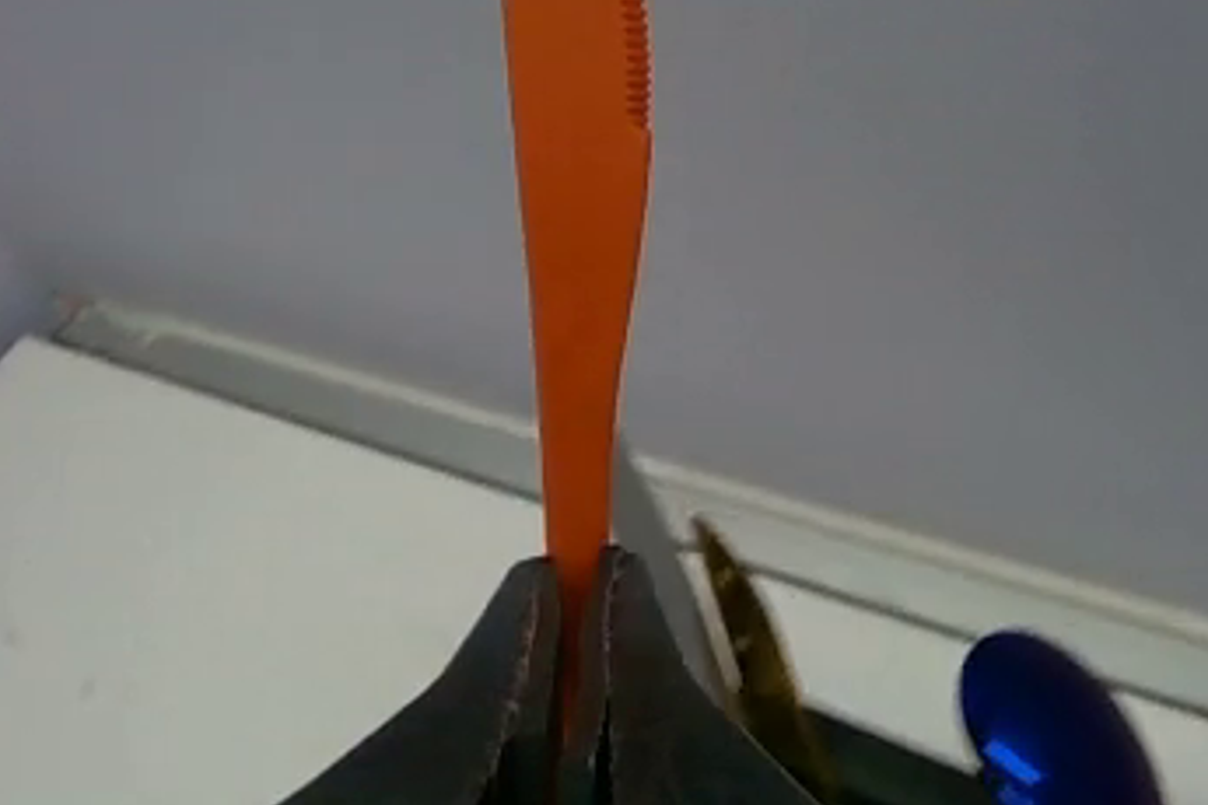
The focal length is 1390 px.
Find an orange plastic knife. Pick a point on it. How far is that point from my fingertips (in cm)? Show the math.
Where the fingertips would meet: pixel (585, 588), depth ≈ 14.9 cm
Orange plastic knife: pixel (572, 85), depth ≈ 13.5 cm
Ahead = object depth − fingertip depth = 13.5 − 14.9 = -1.4 cm
Right of the fingertips ≈ -0.1 cm
Down from the fingertips ≈ -5.1 cm
Straight-line distance = √(ahead² + right² + down²) = √((-1.4)² + (-0.1)² + (-5.1)²) = 5.3 cm
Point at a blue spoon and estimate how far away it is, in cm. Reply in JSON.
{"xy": [1059, 740], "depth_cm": 25.8}
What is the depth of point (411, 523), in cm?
54.7
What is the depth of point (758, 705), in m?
0.294
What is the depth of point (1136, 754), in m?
0.260
